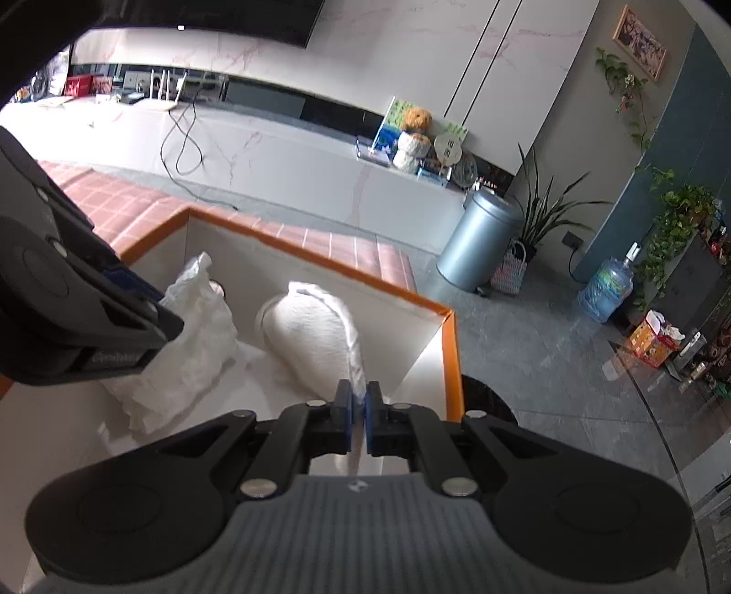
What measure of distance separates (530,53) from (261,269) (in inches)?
67.12

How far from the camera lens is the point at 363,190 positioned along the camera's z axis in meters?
1.365

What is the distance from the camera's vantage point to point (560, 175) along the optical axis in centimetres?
153.8

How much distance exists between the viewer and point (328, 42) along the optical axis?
3.752ft

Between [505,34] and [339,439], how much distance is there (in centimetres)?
175.3

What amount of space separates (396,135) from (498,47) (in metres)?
0.678

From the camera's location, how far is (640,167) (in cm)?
140.8

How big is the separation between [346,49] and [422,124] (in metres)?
0.481

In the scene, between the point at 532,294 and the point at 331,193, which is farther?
the point at 532,294

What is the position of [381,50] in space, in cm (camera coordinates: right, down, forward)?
(8.6, -111.0, 117.7)

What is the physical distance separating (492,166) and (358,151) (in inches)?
27.25

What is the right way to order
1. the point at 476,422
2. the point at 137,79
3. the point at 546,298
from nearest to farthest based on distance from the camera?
1. the point at 476,422
2. the point at 137,79
3. the point at 546,298

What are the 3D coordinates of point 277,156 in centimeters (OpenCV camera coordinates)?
(-33.7, -60.2, 125.2)

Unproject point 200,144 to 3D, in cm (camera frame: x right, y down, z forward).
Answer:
(-66.1, -67.1, 118.3)

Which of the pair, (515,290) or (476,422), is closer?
(476,422)

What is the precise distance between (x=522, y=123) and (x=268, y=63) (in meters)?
1.223

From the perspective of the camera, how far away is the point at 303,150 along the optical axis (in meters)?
1.243

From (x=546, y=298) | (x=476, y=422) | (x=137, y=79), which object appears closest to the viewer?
(x=476, y=422)

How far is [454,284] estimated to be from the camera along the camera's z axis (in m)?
1.437

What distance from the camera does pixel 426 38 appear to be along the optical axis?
3.720 feet

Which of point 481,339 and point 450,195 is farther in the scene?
point 450,195

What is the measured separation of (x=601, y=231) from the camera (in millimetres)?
1727

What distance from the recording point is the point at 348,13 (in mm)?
1058
